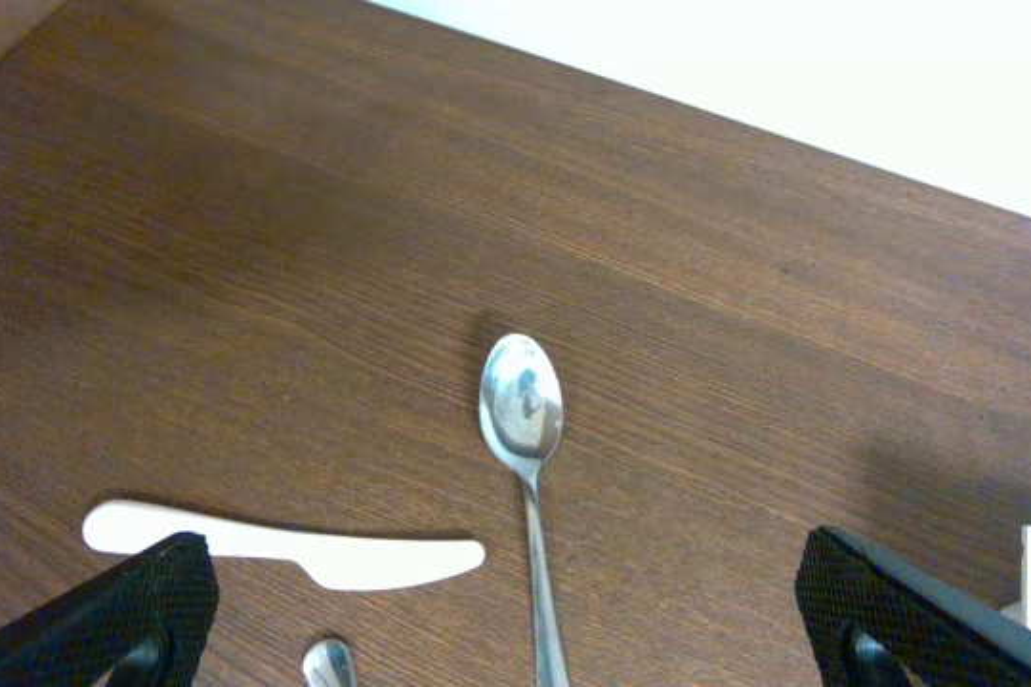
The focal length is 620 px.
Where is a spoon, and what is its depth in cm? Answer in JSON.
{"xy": [520, 388], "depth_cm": 29.6}
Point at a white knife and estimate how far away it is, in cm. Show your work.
Position in the image: (354, 563)
Opposite edges: (82, 527), (465, 572)
Size in the image = √((465 − 82)² + (572 − 527)²) = 386 px
Actual size ≈ 17.3 cm
Distance = focal length × actual size ÷ size in the image = 620 × 17.3 ÷ 386 = 27.8 cm
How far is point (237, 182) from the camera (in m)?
0.368
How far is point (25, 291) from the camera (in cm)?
32.9
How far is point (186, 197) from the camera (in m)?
0.361
